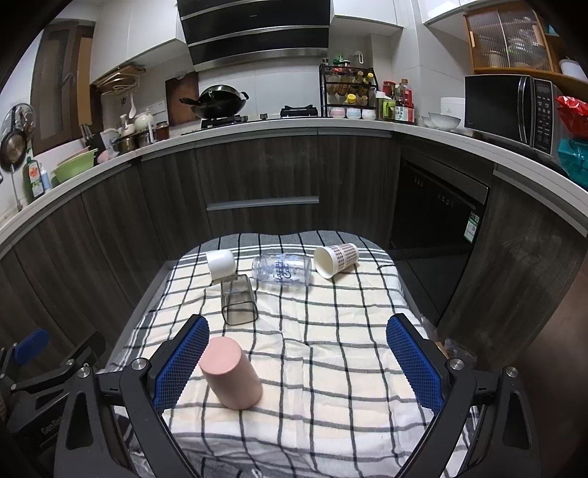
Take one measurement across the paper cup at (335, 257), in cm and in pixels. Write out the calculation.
Actual span ≈ 6.2 cm
Edge pixels: (334, 245), (338, 272)
Span in pixels = √((338 − 334)² + (272 − 245)²) = 27 px
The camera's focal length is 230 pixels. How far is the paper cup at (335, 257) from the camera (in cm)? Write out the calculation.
Distance from the camera = focal length × actual span ÷ span in pixels = 230 × 6.2 ÷ 27 = 52.8 cm
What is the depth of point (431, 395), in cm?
6.1
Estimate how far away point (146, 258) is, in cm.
110.2
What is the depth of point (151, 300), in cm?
113.4
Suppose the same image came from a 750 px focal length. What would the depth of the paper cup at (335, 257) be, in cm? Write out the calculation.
Distance from the camera = focal length × actual span ÷ span in pixels = 750 × 6.2 ÷ 27 = 172.2 cm
